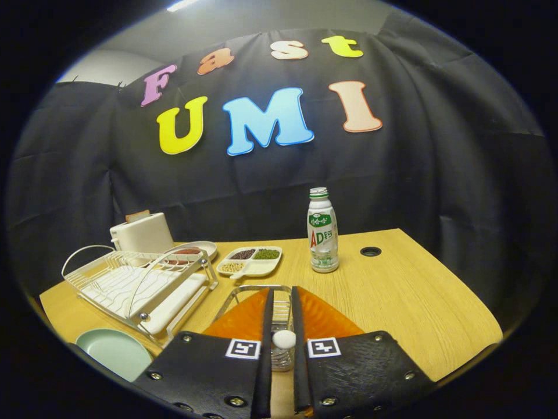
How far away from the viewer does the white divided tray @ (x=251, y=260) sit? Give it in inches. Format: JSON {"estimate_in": 17.7}
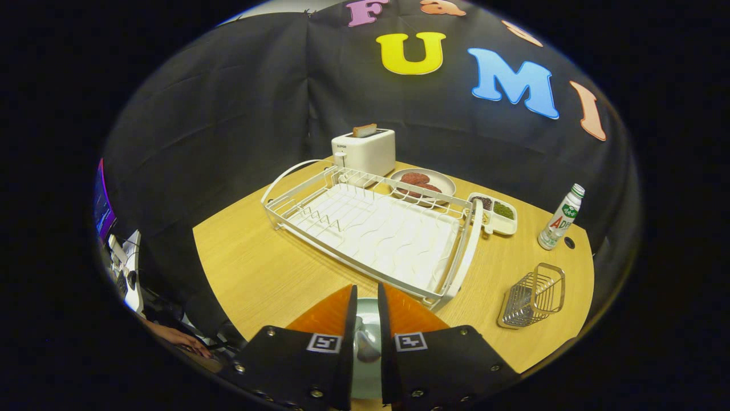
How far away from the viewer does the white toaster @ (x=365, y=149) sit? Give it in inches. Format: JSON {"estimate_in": 18.2}
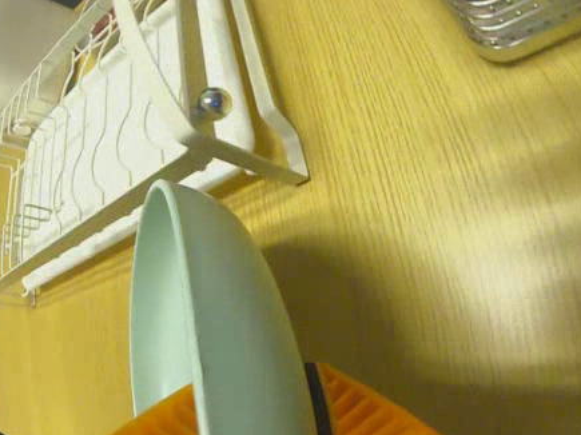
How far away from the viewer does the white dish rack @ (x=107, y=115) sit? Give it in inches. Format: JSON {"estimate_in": 15.2}
